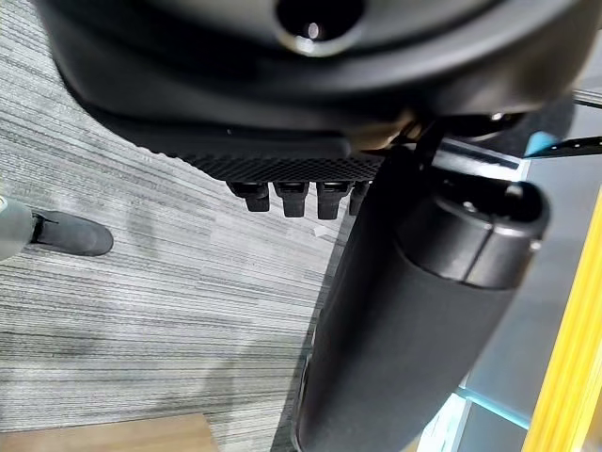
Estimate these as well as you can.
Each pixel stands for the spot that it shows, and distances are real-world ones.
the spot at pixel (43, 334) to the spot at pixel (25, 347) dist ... 1.2 inches.
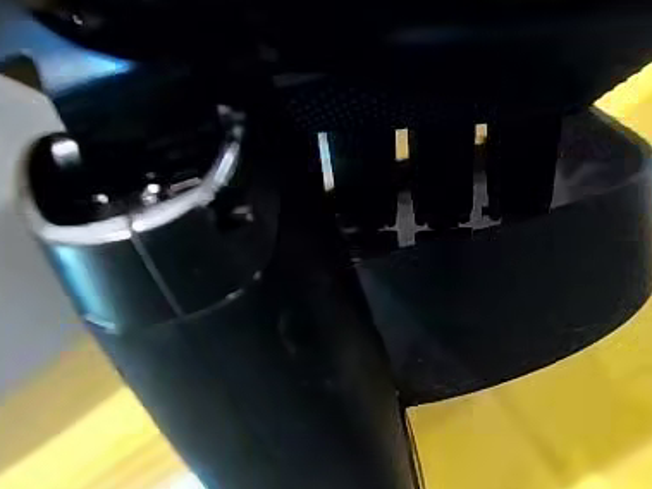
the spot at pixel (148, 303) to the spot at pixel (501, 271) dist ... 2.1 inches.
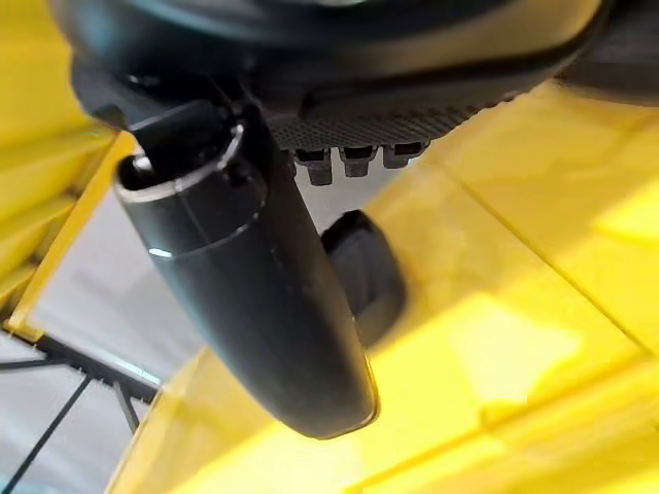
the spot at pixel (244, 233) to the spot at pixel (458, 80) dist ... 2.1 inches.
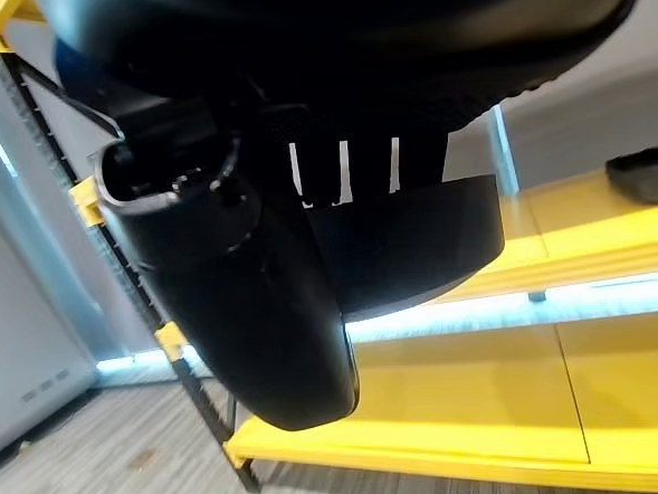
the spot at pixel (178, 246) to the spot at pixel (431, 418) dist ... 27.6 inches.
